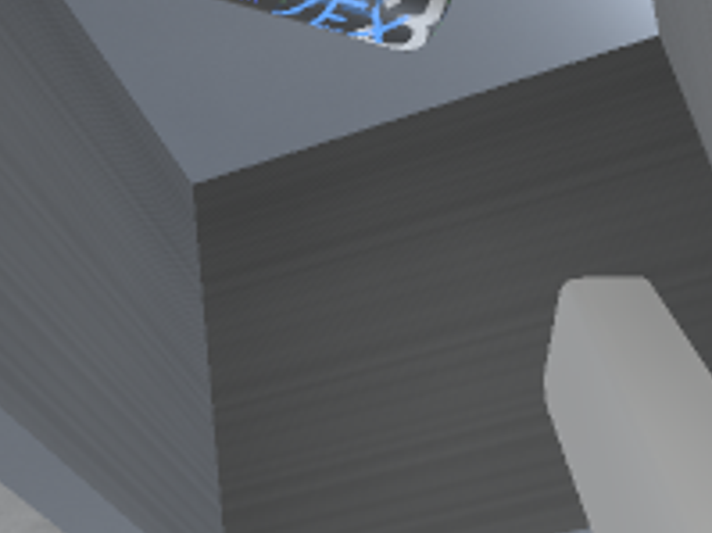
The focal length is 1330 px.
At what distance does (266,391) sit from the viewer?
0.546ft

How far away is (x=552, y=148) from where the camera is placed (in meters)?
0.17

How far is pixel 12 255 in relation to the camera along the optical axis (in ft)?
0.40

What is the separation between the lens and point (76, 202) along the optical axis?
0.463 ft

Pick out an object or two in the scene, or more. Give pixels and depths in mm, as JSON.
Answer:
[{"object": "bin", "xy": [166, 166], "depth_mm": 178}]

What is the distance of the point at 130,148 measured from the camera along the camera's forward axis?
16.5cm
